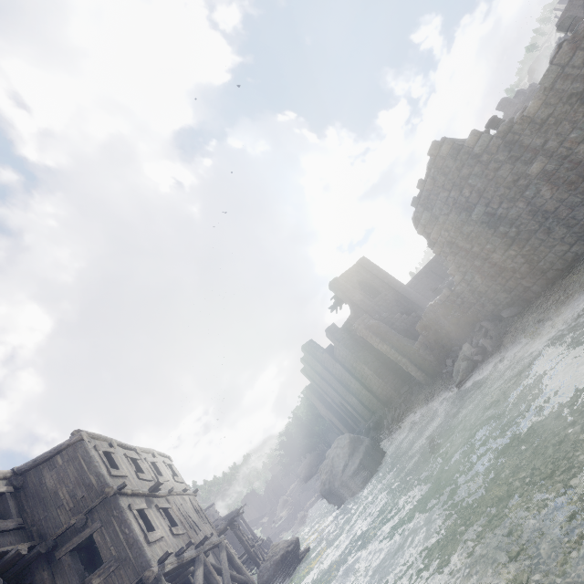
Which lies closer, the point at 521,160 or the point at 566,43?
the point at 566,43

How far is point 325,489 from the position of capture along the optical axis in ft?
88.1

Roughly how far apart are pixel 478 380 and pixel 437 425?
3457 millimetres

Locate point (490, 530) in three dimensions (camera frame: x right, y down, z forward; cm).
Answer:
(417, 502, 614)

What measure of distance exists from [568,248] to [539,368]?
525 centimetres

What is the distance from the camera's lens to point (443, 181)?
13.4 metres

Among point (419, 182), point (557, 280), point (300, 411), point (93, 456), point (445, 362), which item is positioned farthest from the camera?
point (300, 411)

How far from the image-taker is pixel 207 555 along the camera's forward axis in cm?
1612

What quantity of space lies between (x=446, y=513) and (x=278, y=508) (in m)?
67.6

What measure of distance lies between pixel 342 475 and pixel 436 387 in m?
11.4

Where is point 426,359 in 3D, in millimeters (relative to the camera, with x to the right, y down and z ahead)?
(9889, 4928, 21453)

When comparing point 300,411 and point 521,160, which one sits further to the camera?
point 300,411

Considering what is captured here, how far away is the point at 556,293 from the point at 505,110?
39.1m

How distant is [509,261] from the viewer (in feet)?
43.2

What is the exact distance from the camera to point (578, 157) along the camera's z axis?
9703 millimetres

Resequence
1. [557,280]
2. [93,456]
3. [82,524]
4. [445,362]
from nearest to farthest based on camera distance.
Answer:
[82,524]
[93,456]
[557,280]
[445,362]

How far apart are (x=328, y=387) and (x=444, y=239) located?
3131 cm

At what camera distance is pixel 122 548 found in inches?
361

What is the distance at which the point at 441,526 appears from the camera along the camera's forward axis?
8.03 m

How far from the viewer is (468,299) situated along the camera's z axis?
15.8 m

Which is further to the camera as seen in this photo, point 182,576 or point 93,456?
point 182,576

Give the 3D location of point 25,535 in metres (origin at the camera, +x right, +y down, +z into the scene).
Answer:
(-8.41, 7.66, 9.20)

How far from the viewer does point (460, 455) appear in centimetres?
1053
